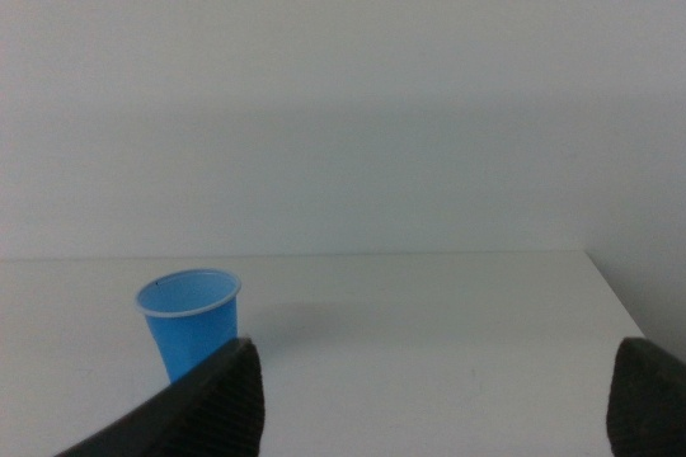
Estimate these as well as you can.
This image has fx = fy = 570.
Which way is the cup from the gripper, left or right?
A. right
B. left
B. left

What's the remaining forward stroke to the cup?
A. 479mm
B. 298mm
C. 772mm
B. 298mm

